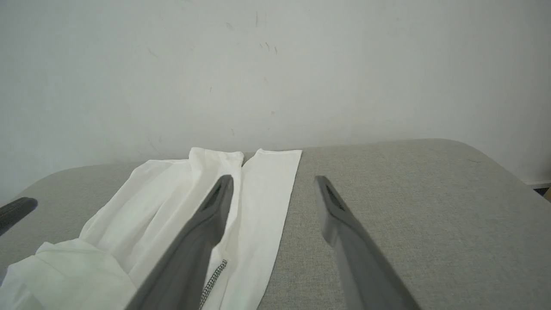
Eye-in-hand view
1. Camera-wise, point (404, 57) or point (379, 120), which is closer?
point (404, 57)
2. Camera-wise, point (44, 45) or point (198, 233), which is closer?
point (198, 233)
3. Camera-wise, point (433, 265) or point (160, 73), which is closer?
point (433, 265)
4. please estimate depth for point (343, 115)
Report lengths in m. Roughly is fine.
around 0.58 m
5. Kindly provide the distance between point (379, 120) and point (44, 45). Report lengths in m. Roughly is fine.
around 0.90 m
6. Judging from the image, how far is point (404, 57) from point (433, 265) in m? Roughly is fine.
around 0.46 m
